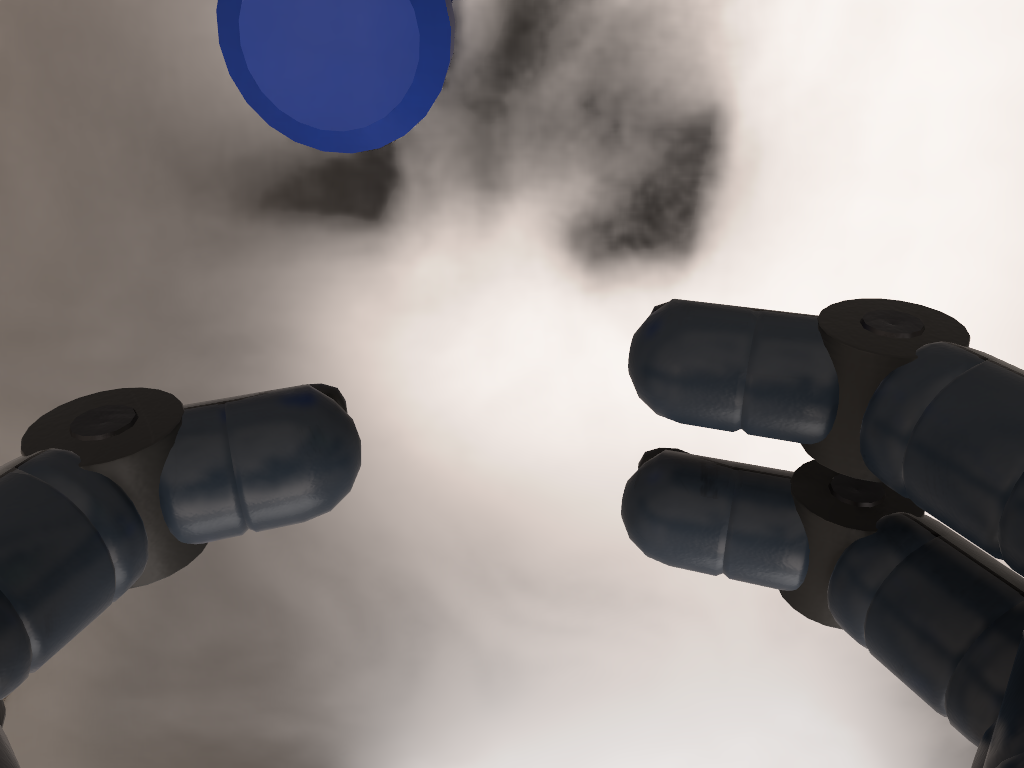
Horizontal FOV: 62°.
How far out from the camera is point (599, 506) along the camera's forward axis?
0.592 ft

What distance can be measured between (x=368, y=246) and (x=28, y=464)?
7.3cm

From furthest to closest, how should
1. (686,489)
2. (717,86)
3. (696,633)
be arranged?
(696,633) > (717,86) > (686,489)

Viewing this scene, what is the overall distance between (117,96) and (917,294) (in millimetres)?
145

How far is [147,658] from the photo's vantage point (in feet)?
0.658

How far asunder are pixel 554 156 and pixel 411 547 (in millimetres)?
90

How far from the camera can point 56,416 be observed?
0.340 feet

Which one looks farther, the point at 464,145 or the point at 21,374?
the point at 21,374

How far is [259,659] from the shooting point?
0.201 meters

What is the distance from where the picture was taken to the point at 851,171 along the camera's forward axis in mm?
146

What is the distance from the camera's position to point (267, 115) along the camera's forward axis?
127 mm

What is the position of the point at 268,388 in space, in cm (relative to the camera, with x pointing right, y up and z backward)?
(-4.8, -0.1, -16.5)

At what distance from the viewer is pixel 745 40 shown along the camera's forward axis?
13.5cm

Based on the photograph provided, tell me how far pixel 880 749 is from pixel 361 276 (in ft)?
0.593

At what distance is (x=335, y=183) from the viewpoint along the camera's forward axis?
0.146 m

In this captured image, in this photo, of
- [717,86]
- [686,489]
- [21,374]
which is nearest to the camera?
[686,489]

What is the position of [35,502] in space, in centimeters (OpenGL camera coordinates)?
(-5.0, -1.2, -8.9)

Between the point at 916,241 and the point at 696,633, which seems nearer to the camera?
the point at 916,241

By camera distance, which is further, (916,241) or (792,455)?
(792,455)

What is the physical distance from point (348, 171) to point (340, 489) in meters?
0.062

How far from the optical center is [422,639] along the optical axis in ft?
0.652

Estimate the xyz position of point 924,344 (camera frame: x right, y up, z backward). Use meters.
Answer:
(0.045, 0.004, -0.091)

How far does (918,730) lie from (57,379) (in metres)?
0.219
